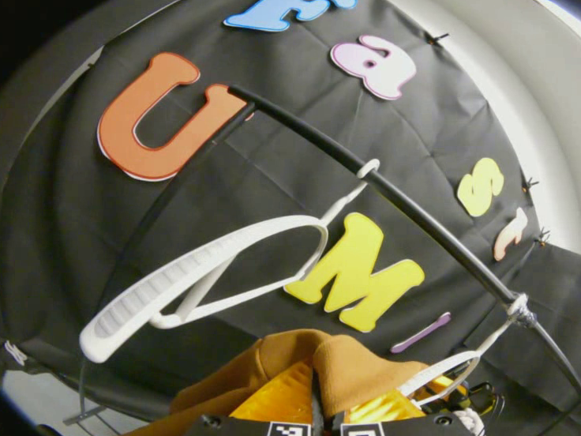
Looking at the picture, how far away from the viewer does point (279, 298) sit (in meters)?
0.57

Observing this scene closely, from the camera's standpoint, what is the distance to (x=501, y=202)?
2.206 feet

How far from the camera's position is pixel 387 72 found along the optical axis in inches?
20.04

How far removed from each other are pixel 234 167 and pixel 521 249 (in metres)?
1.13

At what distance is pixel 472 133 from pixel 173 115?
2.637 feet

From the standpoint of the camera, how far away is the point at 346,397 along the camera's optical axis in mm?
77

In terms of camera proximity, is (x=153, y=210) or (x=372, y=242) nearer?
(x=153, y=210)

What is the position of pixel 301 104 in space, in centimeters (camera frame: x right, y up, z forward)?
(1.5, 27.9, 49.8)

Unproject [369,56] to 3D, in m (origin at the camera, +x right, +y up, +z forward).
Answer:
(0.169, 0.469, 0.491)

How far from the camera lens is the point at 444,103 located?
561mm

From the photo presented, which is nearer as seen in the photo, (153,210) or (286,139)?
(153,210)

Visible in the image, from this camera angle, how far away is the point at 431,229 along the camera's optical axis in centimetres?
20.5

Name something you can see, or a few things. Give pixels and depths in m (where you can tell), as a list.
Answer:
- black rail (394, 201): 0.220 m
- brown garment (346, 363): 0.103 m
- bare white hanger (204, 277)

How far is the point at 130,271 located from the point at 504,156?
117.8 centimetres

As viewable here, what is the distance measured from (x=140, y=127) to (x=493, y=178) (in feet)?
3.31

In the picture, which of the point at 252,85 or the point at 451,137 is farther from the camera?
the point at 451,137

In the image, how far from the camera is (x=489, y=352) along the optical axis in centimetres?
66.8

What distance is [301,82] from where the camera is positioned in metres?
0.48
